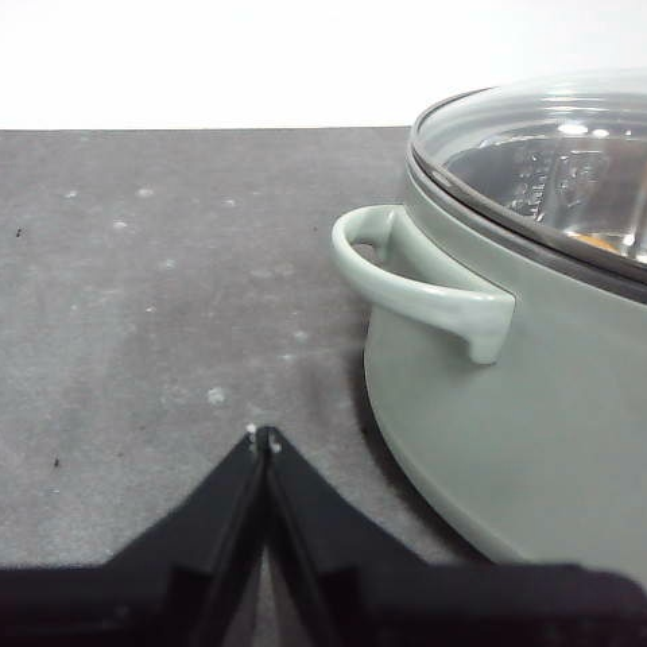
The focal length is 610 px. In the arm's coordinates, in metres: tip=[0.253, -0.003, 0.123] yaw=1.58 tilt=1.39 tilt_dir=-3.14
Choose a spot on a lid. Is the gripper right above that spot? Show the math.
Lid: pixel (572, 161)
Going straight down, the gripper lands: below the picture
Offset right in the picture: about 0.156 m
Offset up in the picture: about 0.211 m
Picture right, in the arm's axes = (cos(yaw), sin(yaw)) = (cos(1.58), sin(1.58)) = (-0.009, 1.000)
Picture up, in the arm's axes = (-sin(yaw), cos(yaw)) = (-1.000, -0.009)
Move = offset right * picture right + offset up * picture up = 0.156 * (-0.009, 1.000) + 0.211 * (-1.000, -0.009) = (-0.212, 0.154) m
New position = tip + move = (0.253, -0.003) + (-0.212, 0.154) = (0.041, 0.151) m
Distance to move = sqrt((-0.212)^2 + 0.154^2) = 0.262 m
Lined up (within 0.02 m)? 0.262 >= 0.02, so no
